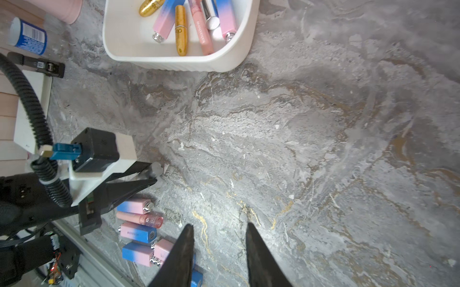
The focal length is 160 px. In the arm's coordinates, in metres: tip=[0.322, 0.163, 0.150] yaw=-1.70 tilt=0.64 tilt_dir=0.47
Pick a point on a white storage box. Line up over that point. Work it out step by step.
White storage box: pixel (130, 45)
Going straight down, the gripper lands at: (260, 186)
Error right in the picture ≈ -0.220 m
Error up in the picture ≈ 0.219 m
Picture right, in the arm's axes = (cos(yaw), sin(yaw)) = (cos(-1.70), sin(-1.70)) = (-0.129, -0.992)
Picture up, in the arm's axes = (-sin(yaw), cos(yaw)) = (0.992, -0.129)
Move = error right · picture right + error up · picture up = -0.220 · (-0.129, -0.992) + 0.219 · (0.992, -0.129) = (0.246, 0.190) m
New position = tip + move = (0.322, 0.163) + (0.246, 0.190) = (0.568, 0.353) m
Length of the move = √(0.246² + 0.190²) = 0.311 m
Lined up already (within 0.02 m)? 0.311 ≥ 0.02, so no
